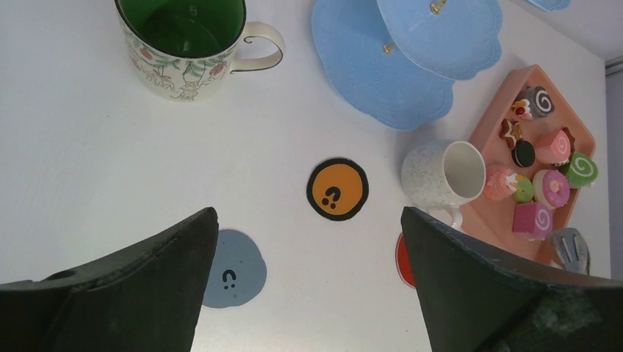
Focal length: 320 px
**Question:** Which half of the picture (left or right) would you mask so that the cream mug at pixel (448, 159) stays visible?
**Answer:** Left.

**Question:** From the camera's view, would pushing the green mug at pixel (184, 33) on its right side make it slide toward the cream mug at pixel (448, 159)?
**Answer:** No.

